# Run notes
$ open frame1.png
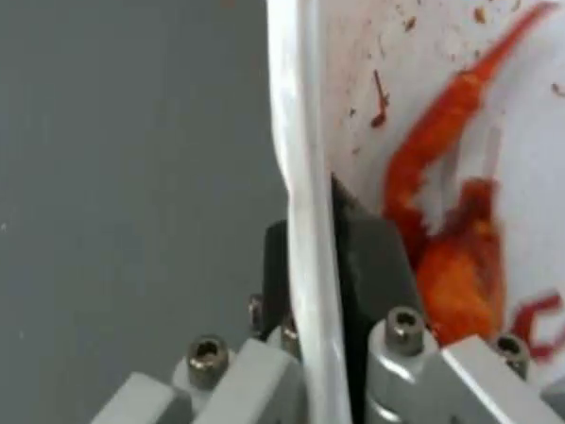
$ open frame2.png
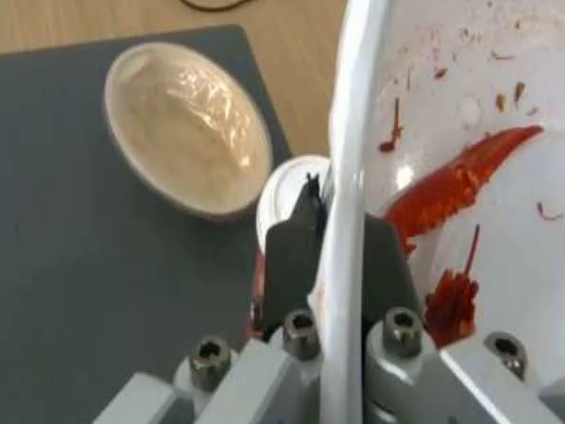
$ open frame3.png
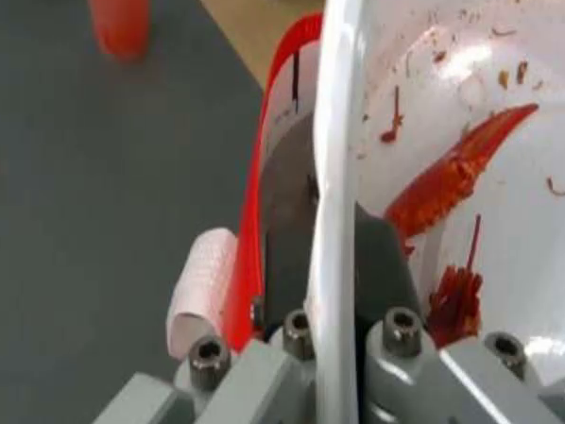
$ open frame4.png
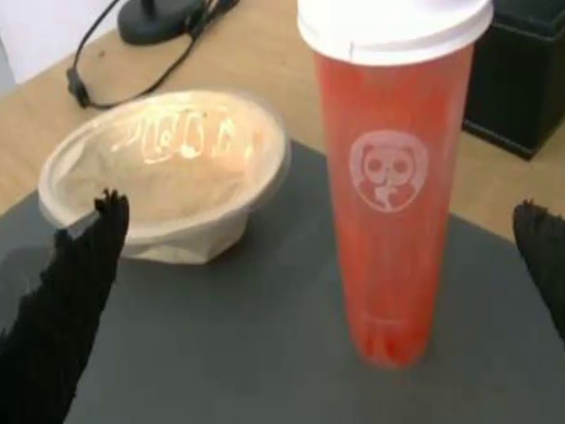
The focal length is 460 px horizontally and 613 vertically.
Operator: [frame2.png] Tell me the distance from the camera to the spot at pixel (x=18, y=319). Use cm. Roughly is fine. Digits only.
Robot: 45
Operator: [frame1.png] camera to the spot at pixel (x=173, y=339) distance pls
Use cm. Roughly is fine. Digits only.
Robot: 15
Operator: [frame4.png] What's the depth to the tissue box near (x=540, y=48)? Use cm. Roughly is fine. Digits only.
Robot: 37
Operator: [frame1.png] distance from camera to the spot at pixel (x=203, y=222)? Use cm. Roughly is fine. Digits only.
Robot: 15
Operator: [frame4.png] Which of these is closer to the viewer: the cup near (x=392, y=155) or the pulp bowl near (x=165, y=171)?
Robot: cup
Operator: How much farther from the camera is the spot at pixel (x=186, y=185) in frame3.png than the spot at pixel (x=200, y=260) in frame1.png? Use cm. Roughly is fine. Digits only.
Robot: 30
